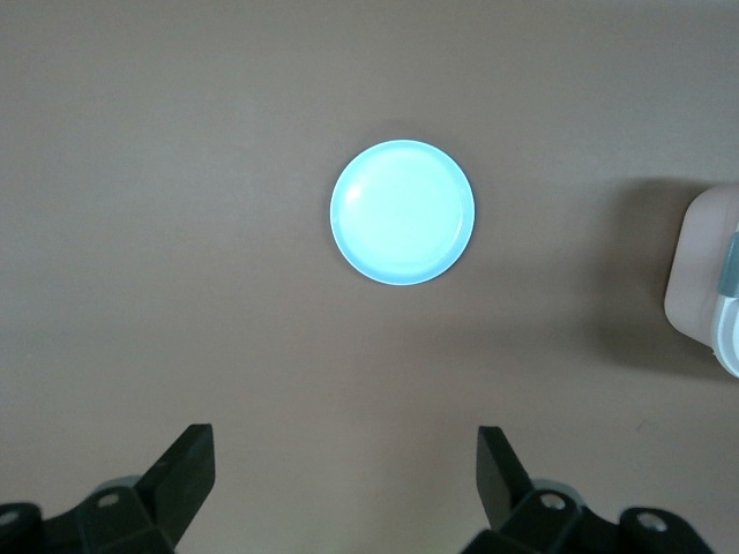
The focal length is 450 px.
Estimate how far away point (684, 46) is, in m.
0.55
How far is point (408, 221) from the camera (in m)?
0.59
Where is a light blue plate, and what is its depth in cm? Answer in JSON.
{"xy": [401, 201], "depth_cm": 58.3}
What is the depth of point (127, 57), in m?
0.57
